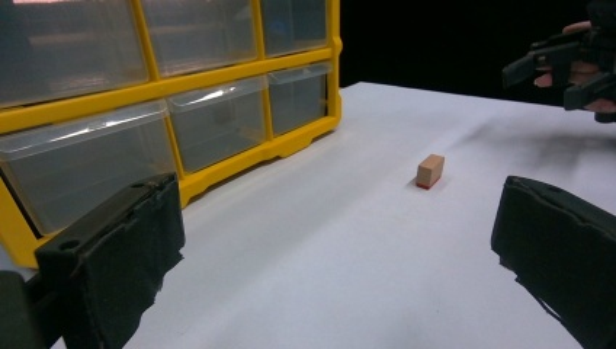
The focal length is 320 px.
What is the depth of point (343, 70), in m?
0.821
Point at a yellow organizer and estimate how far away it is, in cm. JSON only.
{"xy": [185, 87], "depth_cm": 28.4}
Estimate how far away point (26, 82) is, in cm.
20.8
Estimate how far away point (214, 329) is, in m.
0.190
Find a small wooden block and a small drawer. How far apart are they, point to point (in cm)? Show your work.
Small wooden block: at (430, 166), depth ≈ 31.6 cm
Small drawer: at (71, 162), depth ≈ 23.3 cm
Offset across the image ≈ 29.9 cm
Depth offset = 31.6 - 23.3 = 8.3 cm
Straight-line distance = √(offset across the image² + depth offset²) = √(29.9² + 8.3²) = 31.0 cm
